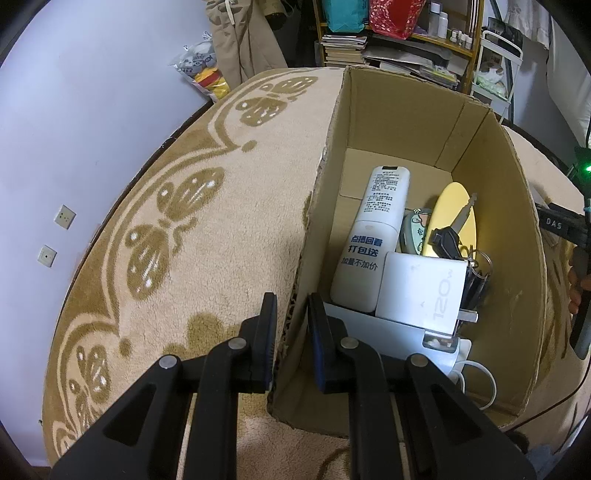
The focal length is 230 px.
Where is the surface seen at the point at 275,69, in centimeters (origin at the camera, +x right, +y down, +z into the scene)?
(-4.0, -41.1, 43.1)

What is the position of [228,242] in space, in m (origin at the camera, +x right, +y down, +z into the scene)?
(-0.065, 0.001, 0.227)

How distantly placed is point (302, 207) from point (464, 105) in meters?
0.195

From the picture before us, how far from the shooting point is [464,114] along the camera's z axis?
0.464 feet

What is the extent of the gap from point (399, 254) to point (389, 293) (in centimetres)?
2.8

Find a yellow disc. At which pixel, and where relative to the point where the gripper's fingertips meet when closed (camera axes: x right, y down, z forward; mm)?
(452,206), offset (134, -64, 24)

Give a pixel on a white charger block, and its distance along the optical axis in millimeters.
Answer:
(421, 287), 132 millimeters

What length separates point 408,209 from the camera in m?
0.202

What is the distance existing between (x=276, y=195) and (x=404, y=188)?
0.430 ft

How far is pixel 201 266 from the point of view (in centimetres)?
22.0

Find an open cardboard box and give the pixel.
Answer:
(516, 220)

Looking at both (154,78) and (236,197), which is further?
(154,78)

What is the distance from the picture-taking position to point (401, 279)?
14.2 cm

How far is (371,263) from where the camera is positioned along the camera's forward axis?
0.514 ft

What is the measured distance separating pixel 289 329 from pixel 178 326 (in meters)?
0.163

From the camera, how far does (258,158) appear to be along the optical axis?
0.903 ft

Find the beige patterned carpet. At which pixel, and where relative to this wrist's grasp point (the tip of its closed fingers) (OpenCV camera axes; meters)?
(228, 229), offset (-0.067, -0.048, 0.103)

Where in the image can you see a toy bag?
[203,70]

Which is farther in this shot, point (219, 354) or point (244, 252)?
point (244, 252)

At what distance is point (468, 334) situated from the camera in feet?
0.433

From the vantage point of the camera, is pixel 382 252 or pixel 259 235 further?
pixel 259 235

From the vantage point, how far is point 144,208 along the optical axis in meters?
0.280

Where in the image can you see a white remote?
(372,236)
